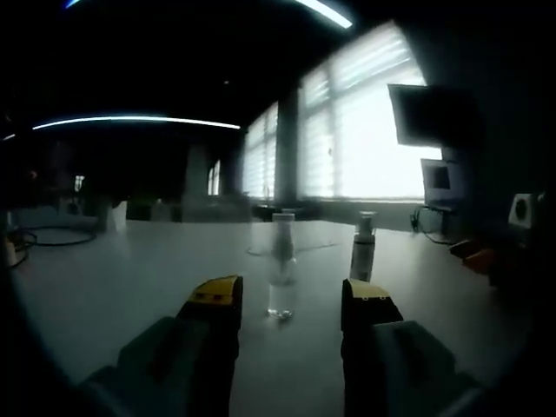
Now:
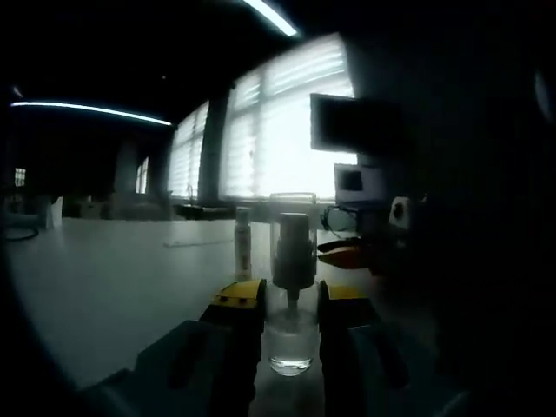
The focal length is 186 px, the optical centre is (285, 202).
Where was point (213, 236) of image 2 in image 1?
[300, 241]
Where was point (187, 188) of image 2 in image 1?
[263, 189]
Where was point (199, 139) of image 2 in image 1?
[272, 140]
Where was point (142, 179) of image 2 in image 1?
[214, 181]
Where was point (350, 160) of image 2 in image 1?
[435, 155]
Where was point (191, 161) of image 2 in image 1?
[265, 162]
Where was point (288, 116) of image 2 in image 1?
[364, 111]
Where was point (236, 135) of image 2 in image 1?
[311, 133]
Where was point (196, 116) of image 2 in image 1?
[266, 118]
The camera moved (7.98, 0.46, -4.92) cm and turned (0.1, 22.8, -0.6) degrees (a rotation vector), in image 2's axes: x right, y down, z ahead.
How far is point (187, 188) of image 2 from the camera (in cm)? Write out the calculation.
Match in image 1: (263, 189)
Lens distortion: too large to triangulate
Depth ≈ 286.5 cm
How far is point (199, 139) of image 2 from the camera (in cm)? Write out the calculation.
Match in image 1: (272, 140)
Lens distortion: too large to triangulate
Depth ≈ 276.1 cm
